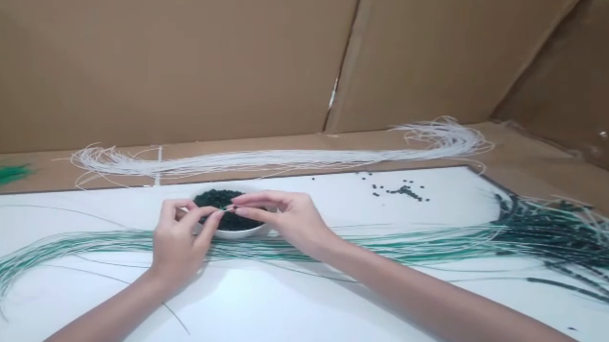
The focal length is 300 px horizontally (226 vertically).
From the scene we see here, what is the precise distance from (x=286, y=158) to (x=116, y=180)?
12.07 inches

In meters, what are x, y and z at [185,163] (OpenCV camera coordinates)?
(-0.210, -0.017, 0.521)

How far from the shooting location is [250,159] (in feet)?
1.83

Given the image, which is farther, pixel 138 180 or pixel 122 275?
pixel 138 180

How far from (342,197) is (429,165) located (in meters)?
0.20

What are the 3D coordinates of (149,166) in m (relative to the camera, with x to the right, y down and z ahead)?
(-0.270, -0.012, 0.494)

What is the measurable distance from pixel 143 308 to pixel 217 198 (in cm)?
20.1

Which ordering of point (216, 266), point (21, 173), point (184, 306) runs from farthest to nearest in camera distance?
point (21, 173)
point (216, 266)
point (184, 306)

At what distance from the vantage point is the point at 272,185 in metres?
0.50

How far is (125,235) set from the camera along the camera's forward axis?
1.161ft

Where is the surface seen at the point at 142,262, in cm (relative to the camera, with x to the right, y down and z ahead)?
(-18.7, 14.8, 32.6)

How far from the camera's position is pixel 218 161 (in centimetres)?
53.9

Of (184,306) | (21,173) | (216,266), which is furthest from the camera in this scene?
(21,173)

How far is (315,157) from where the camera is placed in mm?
589

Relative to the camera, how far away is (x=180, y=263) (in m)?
0.28

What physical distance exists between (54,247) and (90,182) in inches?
6.74

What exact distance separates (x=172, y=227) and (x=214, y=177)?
0.744 ft

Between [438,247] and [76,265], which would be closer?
[76,265]

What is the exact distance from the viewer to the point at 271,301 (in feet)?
1.05

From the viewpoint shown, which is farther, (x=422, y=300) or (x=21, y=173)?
(x=21, y=173)

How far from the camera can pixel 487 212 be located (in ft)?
1.69

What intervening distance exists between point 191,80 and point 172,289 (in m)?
1.14

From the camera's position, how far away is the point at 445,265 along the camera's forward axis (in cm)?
41.4
